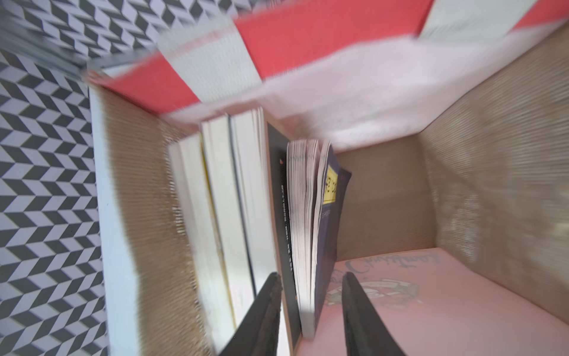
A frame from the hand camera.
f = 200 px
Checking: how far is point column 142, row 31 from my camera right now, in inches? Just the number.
14.8
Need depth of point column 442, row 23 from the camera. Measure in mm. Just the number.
91
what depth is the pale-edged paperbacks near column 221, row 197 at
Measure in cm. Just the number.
12.0
